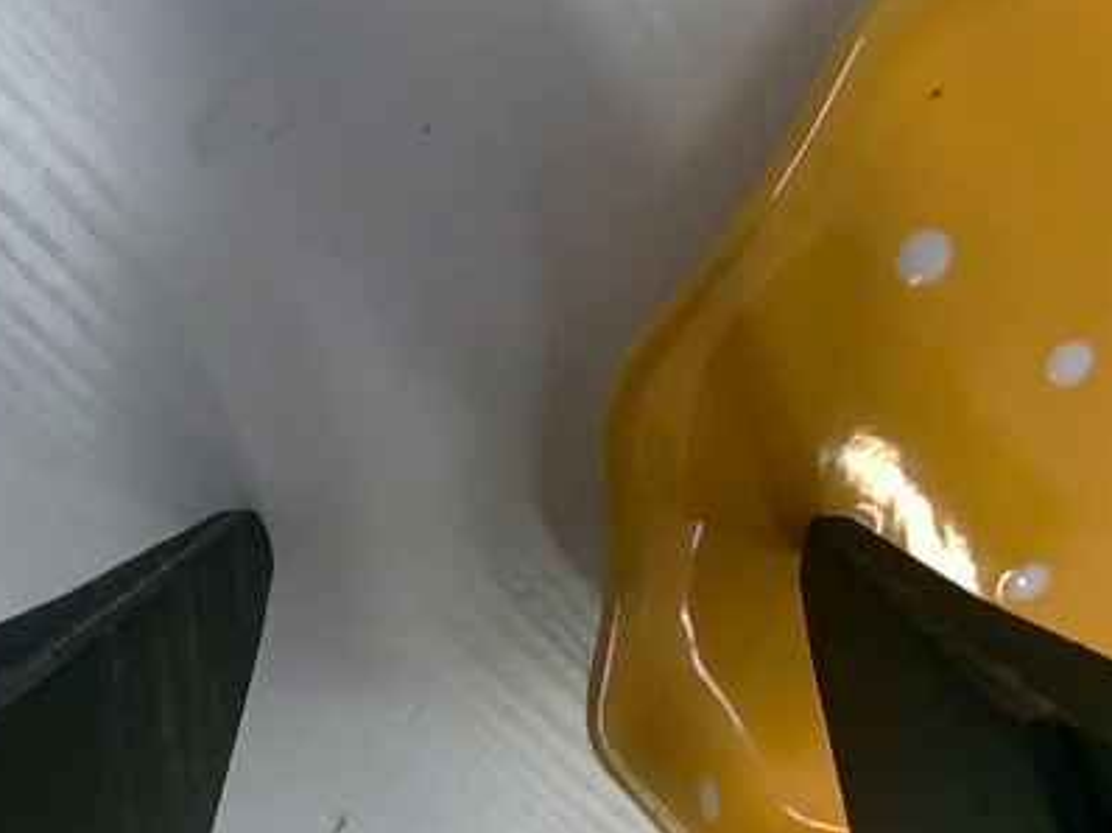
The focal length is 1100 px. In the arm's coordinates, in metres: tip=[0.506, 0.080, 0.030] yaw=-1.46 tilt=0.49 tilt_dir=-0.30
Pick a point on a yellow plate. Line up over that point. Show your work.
Yellow plate: pixel (1093, 294)
Spot straight below the gripper: (528, 512)
Offset right in the image ~ 0.074 m
Offset up in the image ~ 0.032 m
Image right, in the arm's axes = (cos(yaw), sin(yaw)) = (cos(-1.46), sin(-1.46)) = (0.111, -0.994)
Image up, in the arm's axes = (-sin(yaw), cos(yaw)) = (0.994, 0.111)
Move = offset right * image right + offset up * image up = 0.074 * (0.111, -0.994) + 0.032 * (0.994, 0.111) = (0.040, -0.070) m
Target = tip + move = (0.506, 0.080) + (0.040, -0.070) = (0.546, 0.010) m
Length of the move = sqrt(0.040**2 + (-0.070)**2) = 0.081 m
Lined up before moving (within 0.02 m)? 0.081 >= 0.02, so no
